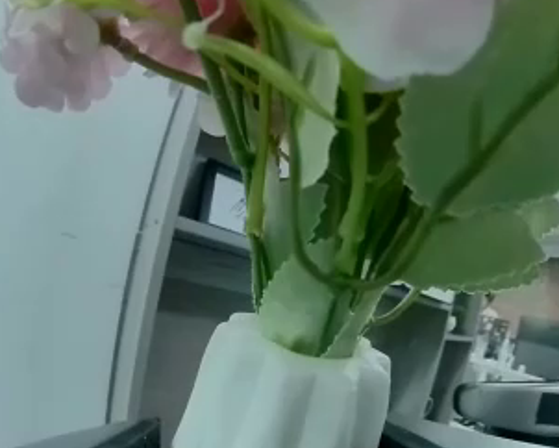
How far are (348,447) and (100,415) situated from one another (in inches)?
15.01

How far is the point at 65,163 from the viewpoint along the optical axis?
291 mm

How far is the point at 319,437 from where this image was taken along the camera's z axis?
6.3cm

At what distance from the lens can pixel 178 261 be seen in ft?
1.151

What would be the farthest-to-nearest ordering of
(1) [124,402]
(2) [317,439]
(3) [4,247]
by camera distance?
(3) [4,247] → (1) [124,402] → (2) [317,439]

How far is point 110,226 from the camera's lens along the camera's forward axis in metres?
0.317

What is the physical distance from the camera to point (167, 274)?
34.2 centimetres

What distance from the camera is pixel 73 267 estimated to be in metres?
0.285

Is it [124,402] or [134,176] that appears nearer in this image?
[124,402]

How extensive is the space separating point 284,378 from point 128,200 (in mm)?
339

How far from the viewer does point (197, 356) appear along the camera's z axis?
36.4cm

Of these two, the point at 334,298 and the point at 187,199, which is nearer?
the point at 334,298

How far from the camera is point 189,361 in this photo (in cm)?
35.6

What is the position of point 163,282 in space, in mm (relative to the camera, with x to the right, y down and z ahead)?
(-152, 74, 341)

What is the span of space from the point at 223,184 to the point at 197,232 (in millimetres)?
154

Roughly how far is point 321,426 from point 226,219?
1.096ft

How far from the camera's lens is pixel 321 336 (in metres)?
0.080

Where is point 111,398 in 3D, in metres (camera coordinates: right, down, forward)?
(-0.214, 0.218, 0.272)

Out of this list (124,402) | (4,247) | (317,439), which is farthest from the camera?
(4,247)

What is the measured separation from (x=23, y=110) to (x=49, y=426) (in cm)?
41.3

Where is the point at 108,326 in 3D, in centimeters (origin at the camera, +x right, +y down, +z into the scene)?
(-21.9, 12.5, 29.9)

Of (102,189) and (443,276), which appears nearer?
(443,276)

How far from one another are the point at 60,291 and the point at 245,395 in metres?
0.330
